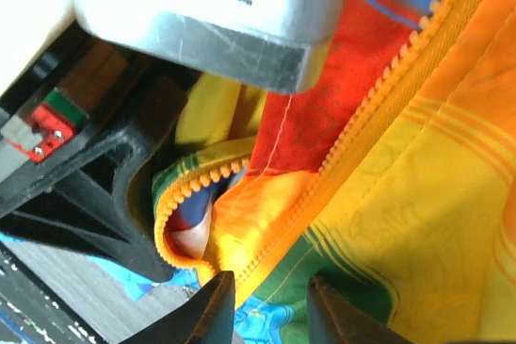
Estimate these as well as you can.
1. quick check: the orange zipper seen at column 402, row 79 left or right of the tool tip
right
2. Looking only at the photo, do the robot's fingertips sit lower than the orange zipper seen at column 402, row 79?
yes
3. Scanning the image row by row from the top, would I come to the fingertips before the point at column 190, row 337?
yes
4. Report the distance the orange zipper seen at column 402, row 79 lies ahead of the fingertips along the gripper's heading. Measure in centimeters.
0.5 cm
